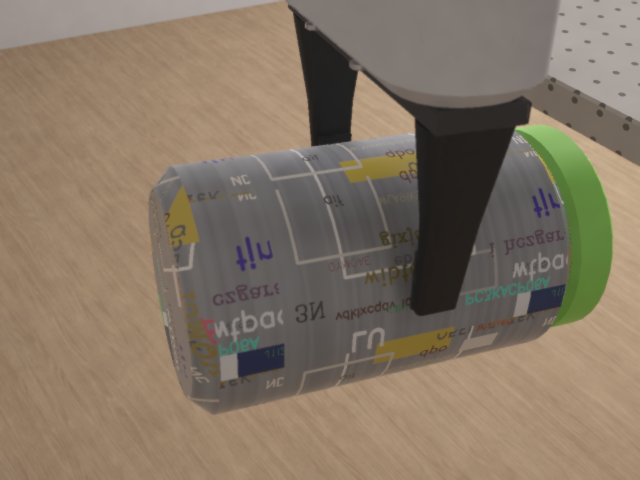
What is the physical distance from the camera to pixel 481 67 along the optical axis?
16.6 centimetres

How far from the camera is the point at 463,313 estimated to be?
22.9 centimetres

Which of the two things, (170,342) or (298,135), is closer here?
(170,342)

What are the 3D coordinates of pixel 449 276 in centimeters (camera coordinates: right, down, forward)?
(3.4, 0.9, 20.9)

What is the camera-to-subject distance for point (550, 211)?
0.764ft

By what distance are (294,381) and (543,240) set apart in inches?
3.21

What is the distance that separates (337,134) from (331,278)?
0.07 meters

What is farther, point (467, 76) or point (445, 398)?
point (445, 398)

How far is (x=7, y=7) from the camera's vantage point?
2.46m

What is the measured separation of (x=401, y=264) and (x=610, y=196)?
73.57 inches

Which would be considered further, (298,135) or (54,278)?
(298,135)

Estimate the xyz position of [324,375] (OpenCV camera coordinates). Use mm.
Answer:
(1, 38, 225)

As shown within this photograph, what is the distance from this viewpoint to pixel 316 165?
8.93 inches

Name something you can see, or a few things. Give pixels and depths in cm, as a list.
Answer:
- jar (339, 264): 21.3 cm

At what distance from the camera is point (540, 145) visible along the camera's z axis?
25.0 cm

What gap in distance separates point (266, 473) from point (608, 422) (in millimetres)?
619

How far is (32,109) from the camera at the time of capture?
7.427 feet

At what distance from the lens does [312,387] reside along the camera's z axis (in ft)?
0.76
